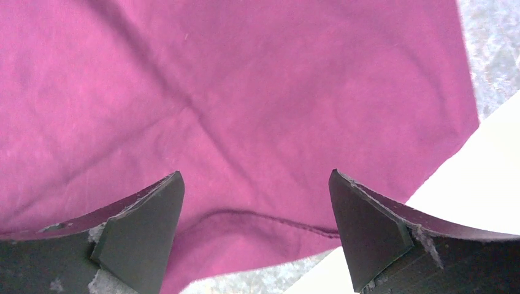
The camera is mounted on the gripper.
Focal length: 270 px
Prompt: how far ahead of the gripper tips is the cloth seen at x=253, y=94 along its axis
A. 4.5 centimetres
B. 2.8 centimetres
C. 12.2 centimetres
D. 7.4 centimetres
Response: C. 12.2 centimetres

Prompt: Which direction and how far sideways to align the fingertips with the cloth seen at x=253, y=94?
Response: 0.3 centimetres to the left

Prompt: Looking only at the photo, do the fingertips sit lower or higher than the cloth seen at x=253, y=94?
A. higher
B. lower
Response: B. lower

